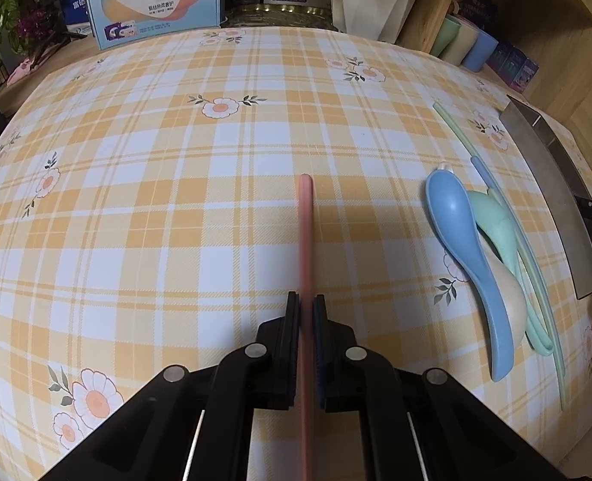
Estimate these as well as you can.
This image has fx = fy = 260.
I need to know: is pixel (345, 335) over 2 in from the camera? yep
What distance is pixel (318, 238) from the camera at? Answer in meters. 0.149 m
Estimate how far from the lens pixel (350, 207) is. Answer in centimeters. 16.1 cm
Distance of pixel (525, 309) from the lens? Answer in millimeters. 125 mm
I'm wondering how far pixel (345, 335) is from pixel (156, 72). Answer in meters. 0.306 m
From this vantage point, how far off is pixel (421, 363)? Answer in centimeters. 12.2 cm
